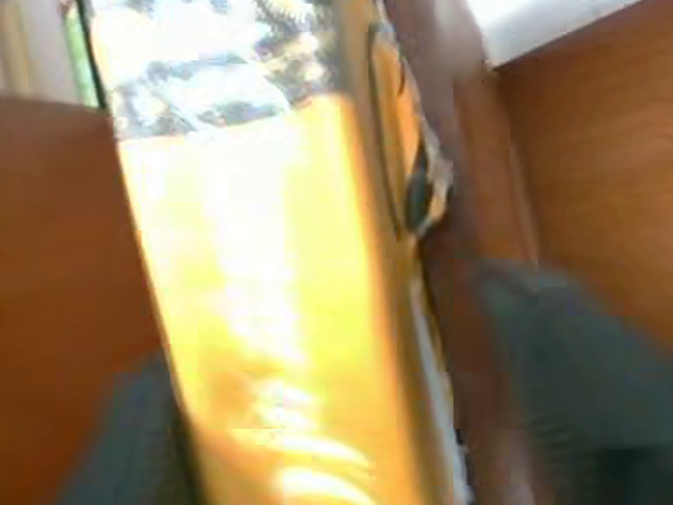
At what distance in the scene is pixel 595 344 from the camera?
0.088 metres

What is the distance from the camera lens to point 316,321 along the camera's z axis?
0.080m

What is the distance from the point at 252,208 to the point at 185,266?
0.011 m

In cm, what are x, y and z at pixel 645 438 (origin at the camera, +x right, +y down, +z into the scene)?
(3.3, 2.0, 7.6)

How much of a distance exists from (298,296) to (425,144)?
0.032 m

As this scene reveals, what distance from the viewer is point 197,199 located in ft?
0.267

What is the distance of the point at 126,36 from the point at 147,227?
0.023m

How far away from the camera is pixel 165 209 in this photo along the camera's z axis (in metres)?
0.083

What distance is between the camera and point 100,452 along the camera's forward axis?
0.080 meters

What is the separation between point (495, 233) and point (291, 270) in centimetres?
7.5

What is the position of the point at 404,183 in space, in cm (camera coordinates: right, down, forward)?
(0.9, -0.9, 9.3)

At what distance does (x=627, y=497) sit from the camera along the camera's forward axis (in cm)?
7.7

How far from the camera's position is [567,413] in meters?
0.081

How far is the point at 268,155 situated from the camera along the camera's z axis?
0.079 m

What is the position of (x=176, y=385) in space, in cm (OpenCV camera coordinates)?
(-2.0, 1.7, 8.5)

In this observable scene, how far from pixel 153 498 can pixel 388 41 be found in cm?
6.7

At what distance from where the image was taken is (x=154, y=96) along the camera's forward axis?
83 millimetres

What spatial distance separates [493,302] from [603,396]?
0.023 meters
